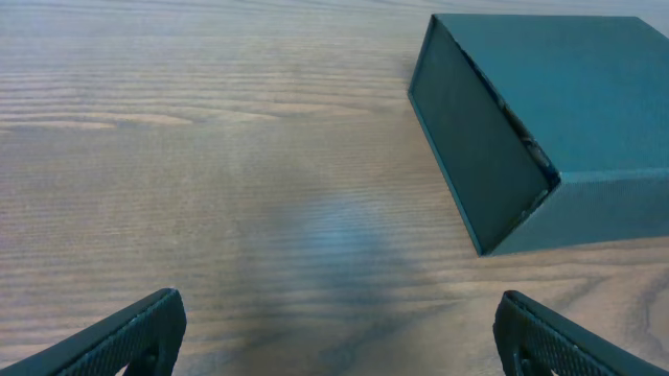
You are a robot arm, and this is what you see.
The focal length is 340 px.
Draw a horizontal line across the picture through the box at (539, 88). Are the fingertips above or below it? The fingertips appear below the box at (539, 88) in the picture.
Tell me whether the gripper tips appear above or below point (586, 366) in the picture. The gripper tips appear above point (586, 366) in the picture.
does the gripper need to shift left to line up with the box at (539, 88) no
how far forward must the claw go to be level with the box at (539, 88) Roughly 0.146 m ahead of the tips.
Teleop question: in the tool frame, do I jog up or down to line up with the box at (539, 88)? It's up.
